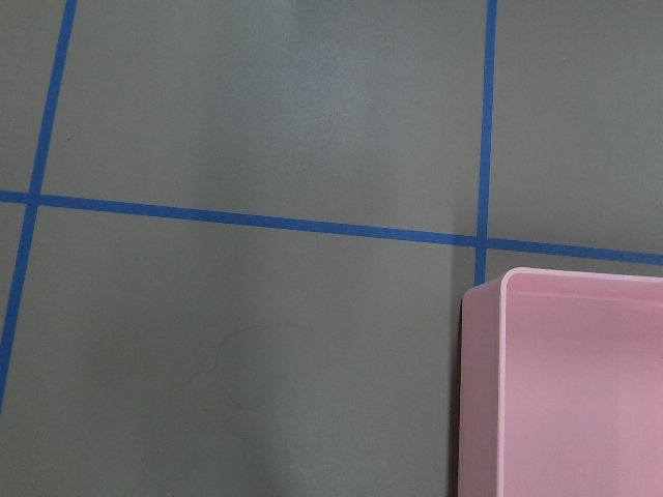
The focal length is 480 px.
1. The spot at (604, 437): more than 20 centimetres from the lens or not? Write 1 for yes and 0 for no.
1
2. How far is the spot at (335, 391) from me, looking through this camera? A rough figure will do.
Around 42 centimetres.
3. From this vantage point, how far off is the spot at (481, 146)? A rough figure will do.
Roughly 46 centimetres.
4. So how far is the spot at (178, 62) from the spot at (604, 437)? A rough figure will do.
roughly 52 centimetres
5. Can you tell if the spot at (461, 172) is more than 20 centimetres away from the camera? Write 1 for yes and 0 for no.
1
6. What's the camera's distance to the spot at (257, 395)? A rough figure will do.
Maybe 41 centimetres.
